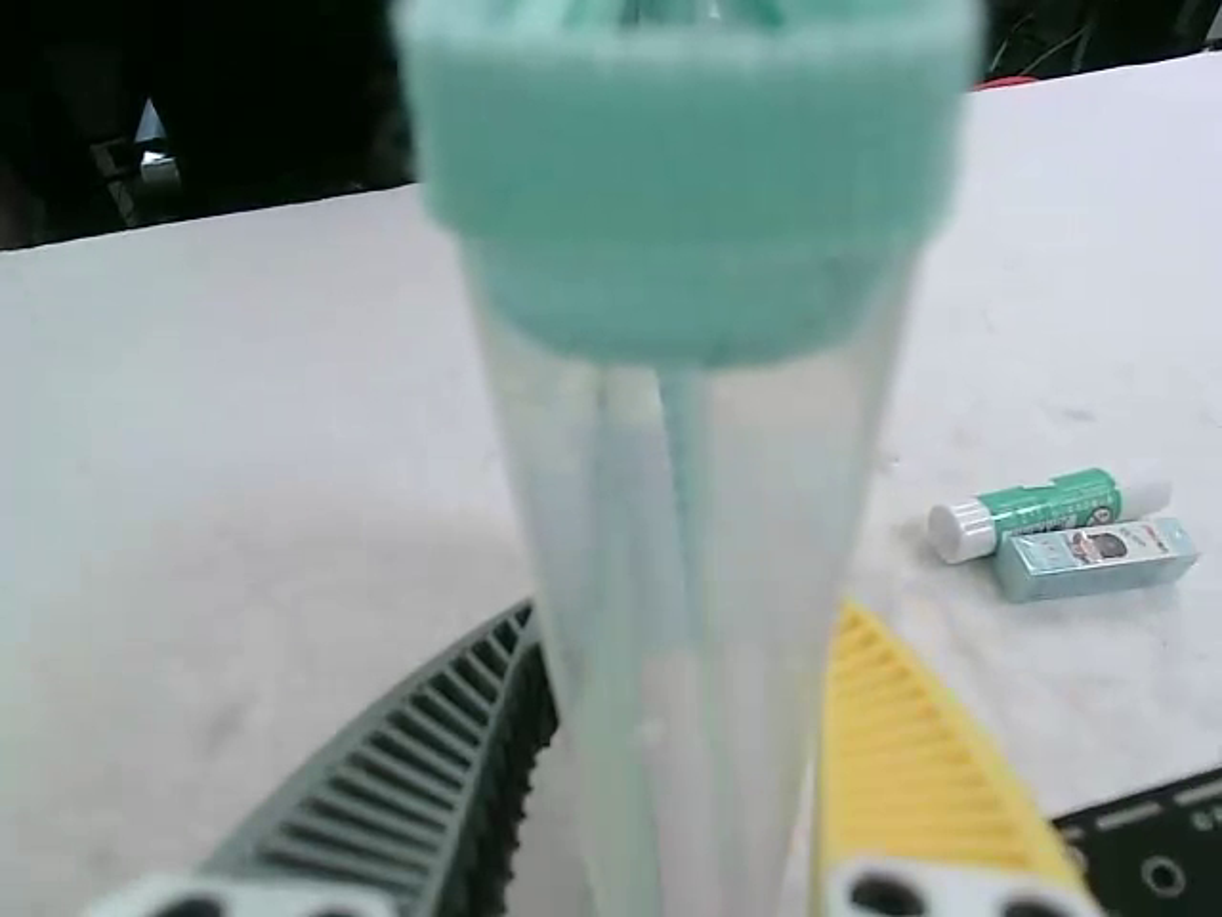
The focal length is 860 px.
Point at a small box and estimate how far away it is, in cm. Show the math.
Location: (1148, 553)
Edge pixels: (997, 571), (1194, 547)
Size in the image = sqrt((1194 - 997)^2 + (571 - 547)^2) = 198 px
Real size ≈ 6.1 cm
Depth = focal length * real size / size in the image = 860 * 6.1 / 198 = 26.5 cm
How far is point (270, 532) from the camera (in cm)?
30.4
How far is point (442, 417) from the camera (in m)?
0.344
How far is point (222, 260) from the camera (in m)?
0.423
